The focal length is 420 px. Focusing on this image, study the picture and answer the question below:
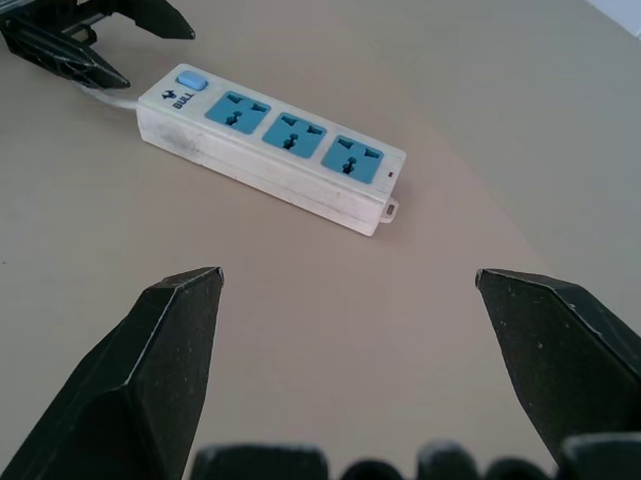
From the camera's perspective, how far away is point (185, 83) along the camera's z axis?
0.957 feet

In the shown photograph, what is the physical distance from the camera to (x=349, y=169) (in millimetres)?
284

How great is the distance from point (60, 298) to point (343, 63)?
12.79 inches

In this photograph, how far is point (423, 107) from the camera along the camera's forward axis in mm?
398

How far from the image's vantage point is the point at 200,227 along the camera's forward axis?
0.270m

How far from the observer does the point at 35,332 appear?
0.211 meters

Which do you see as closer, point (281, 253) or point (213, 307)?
point (213, 307)

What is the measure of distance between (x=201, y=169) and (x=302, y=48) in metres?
0.193

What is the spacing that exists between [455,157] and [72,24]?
0.310 meters

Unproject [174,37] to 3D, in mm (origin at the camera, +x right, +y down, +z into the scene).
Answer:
(-116, -161, 327)

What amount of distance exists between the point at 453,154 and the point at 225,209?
20.7 cm

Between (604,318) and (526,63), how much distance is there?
0.524m

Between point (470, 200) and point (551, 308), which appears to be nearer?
point (551, 308)

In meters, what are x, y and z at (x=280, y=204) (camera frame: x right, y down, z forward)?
(-0.028, -0.026, 0.296)

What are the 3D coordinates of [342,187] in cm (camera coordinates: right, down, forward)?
(1.4, -3.4, 26.9)

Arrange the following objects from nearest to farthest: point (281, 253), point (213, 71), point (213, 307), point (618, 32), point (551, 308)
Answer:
point (551, 308), point (213, 307), point (281, 253), point (213, 71), point (618, 32)

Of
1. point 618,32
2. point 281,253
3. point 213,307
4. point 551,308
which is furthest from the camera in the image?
point 618,32

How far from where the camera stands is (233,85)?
0.303 meters

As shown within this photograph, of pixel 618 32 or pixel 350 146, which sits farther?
pixel 618 32

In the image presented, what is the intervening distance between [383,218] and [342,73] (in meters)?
0.182

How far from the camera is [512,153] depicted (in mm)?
386

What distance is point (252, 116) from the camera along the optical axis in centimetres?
28.9

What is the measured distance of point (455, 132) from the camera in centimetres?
38.5
